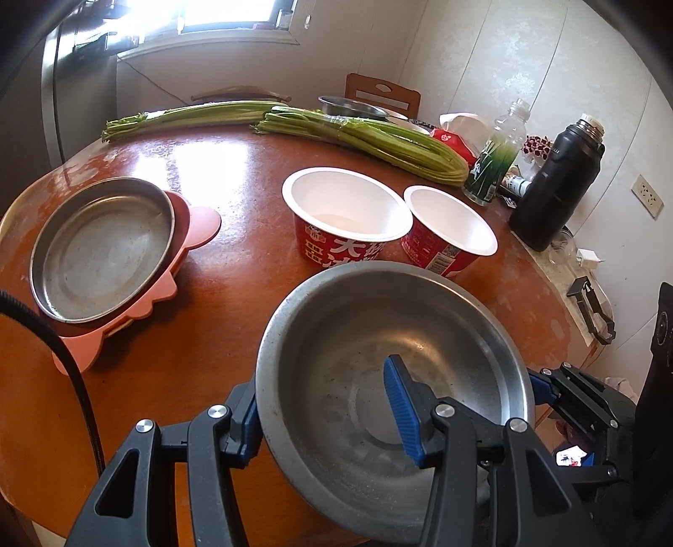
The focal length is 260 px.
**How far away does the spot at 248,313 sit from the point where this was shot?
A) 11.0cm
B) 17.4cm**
B)

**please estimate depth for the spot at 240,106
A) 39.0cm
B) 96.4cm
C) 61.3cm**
A)

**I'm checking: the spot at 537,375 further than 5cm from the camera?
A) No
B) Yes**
B)

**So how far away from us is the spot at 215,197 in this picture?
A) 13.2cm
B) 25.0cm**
B)

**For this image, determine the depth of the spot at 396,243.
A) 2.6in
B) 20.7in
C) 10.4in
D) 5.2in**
C)

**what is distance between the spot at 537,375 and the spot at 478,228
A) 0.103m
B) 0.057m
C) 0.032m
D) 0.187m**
D)

